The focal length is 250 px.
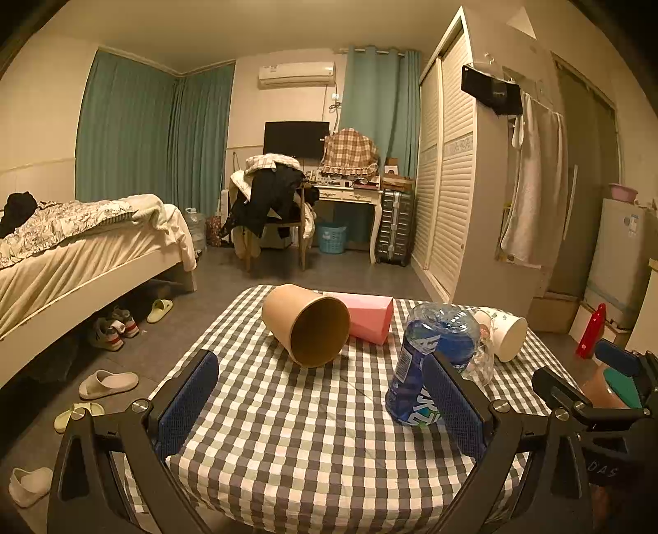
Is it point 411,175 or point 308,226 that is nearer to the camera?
point 308,226

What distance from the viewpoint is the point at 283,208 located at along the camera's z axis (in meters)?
1.585

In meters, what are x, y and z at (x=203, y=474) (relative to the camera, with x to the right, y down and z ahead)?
(-0.093, 0.155, 0.142)

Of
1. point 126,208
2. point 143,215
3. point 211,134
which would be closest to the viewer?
point 126,208

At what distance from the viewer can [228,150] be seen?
274.1cm

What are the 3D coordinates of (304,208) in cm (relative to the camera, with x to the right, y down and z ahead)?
(-11.8, -55.9, 190.3)

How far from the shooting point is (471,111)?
3.537 feet

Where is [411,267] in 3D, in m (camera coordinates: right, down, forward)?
(0.917, -0.135, 2.408)

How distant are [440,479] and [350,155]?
8.853 ft

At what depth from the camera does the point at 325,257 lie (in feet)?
8.329

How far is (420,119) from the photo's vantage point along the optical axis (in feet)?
7.215

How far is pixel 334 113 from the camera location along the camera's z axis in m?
2.378

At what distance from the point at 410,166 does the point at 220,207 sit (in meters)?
2.264

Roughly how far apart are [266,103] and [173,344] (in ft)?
9.193

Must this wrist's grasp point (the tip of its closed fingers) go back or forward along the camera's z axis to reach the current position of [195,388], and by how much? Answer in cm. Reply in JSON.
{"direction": "back", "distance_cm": 4.8}

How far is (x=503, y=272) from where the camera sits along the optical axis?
1.174 meters

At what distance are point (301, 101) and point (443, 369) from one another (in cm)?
311.6

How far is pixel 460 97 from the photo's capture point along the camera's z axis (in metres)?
1.178

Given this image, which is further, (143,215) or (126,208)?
(143,215)

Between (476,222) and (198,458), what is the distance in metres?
1.405

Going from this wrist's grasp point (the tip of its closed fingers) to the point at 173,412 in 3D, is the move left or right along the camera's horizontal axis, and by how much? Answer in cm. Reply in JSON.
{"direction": "left", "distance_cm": 4.7}

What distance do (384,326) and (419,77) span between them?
3.003 m

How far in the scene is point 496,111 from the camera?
85.5cm

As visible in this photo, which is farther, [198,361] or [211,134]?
[211,134]

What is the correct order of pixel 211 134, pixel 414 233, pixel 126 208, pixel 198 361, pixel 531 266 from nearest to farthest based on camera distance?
pixel 198 361 → pixel 126 208 → pixel 531 266 → pixel 414 233 → pixel 211 134

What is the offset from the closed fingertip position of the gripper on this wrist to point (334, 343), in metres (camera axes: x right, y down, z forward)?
(0.019, 0.044, 0.184)

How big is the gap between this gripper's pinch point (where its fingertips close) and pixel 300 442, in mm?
122
